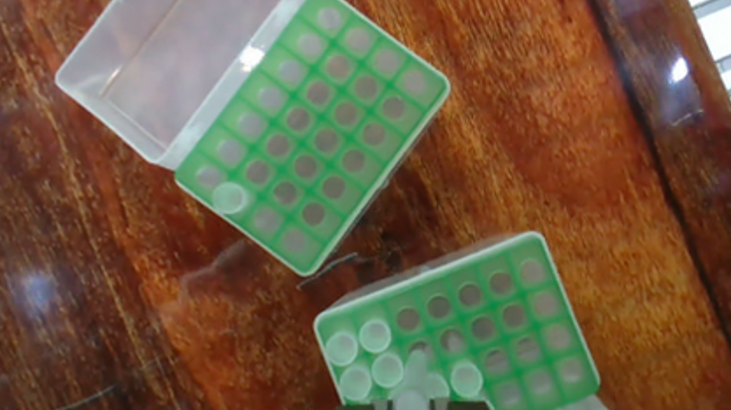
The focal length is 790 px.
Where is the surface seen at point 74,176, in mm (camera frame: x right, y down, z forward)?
(-192, -19, 542)

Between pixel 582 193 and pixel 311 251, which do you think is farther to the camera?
pixel 582 193

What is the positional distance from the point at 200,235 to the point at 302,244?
0.518ft

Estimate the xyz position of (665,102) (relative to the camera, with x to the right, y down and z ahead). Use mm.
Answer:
(201, -69, 520)

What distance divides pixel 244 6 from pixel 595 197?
25.6cm

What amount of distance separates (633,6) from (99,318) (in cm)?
41.2

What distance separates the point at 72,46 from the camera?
1.780 ft

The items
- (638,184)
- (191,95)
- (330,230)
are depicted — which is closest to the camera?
(330,230)

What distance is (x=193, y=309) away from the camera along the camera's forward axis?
0.536m

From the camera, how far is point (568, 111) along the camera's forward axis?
0.523 m

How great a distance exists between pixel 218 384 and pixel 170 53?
21.6cm

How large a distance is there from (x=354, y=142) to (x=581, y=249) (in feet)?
0.666

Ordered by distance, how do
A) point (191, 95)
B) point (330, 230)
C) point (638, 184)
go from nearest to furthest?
point (330, 230) → point (191, 95) → point (638, 184)

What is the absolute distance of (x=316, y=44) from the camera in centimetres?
39.9

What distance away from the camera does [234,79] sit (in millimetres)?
417

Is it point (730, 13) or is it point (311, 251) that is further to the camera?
point (730, 13)

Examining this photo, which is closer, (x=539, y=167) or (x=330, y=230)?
(x=330, y=230)

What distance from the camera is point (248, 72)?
0.419 metres

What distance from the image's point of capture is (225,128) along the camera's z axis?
40.0 cm

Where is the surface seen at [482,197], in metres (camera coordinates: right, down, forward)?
(0.079, -0.005, 0.526)

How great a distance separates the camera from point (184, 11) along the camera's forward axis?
18.97 inches

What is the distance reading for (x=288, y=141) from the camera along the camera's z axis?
0.400m

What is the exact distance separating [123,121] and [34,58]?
13.0cm
